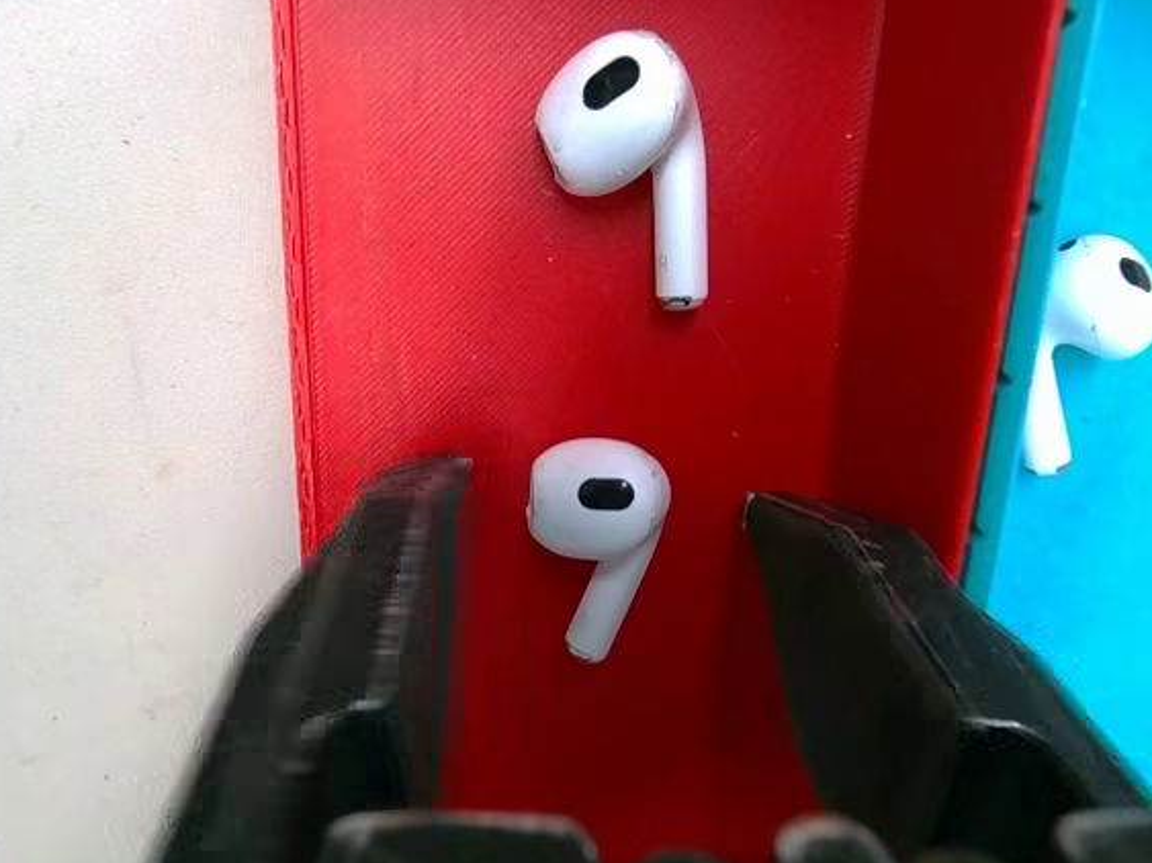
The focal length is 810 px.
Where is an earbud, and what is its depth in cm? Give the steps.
Pixel: (618, 111)
Edges: (591, 43), (688, 308)
Size in pixels = sqrt((688 - 591)^2 + (308 - 43)^2) = 282 px
Physical size: about 3.1 cm
Distance from the camera = focal length * physical size / size in pixels = 810 * 3.1 / 282 = 8.9 cm
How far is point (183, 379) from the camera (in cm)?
10.2
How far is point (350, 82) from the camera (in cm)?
9.2
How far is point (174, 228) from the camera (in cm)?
9.7
